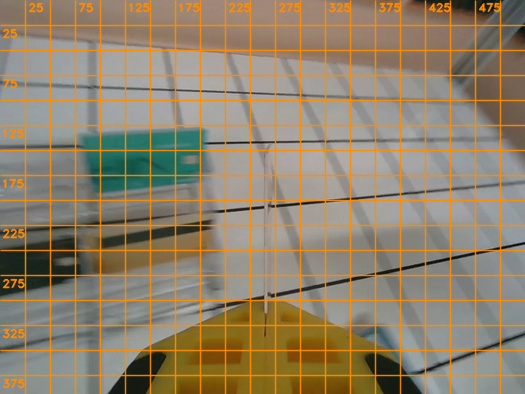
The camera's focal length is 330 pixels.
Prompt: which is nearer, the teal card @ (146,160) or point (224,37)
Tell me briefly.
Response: The teal card @ (146,160).

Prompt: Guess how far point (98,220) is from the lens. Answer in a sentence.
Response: The camera is 30.8 cm from point (98,220).

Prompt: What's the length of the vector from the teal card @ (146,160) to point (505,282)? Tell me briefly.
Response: Roughly 44.4 cm in a straight line.

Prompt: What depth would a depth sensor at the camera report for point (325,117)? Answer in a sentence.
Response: The depth is 49.9 cm.

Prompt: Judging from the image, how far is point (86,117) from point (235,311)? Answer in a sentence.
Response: The distance is about 37.5 cm.

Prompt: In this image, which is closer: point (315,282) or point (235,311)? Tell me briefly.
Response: Looks like point (235,311).

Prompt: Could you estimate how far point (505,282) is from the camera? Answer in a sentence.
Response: It's 40.2 cm away.

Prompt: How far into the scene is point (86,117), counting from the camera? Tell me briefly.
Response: Close to 37.7 cm.

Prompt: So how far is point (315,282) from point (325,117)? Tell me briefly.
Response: Looks like 27.2 cm.

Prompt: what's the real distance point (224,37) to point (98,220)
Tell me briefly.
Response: About 37.4 cm, straight-line.

